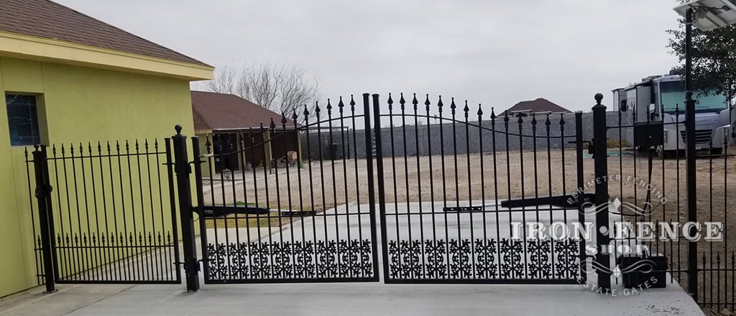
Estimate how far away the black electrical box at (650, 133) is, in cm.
453.1
